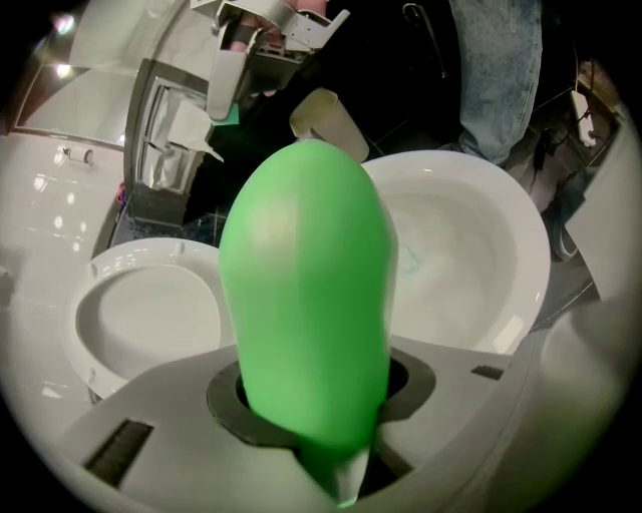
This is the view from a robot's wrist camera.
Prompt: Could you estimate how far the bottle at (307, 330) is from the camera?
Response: 4.8 cm

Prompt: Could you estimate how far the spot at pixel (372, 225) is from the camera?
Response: 5.6 cm

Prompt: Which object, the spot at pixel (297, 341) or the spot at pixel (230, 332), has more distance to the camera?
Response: the spot at pixel (230, 332)

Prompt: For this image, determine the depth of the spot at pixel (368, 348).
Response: 5.3 cm

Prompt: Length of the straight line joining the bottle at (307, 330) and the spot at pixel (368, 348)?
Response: 2.7 cm

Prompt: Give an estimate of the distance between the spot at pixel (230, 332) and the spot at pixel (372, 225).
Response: 29.5 cm

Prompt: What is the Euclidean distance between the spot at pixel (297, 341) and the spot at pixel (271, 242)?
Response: 3.5 cm

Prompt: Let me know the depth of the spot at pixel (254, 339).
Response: 5.2 cm

